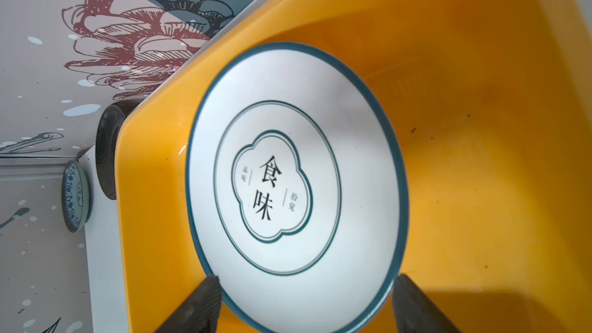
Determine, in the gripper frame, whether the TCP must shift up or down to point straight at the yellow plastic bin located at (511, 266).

It's down in the gripper's frame.

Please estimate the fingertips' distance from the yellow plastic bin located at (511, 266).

roughly 12.3 centimetres

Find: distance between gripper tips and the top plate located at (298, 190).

Distance is 6.9 centimetres.

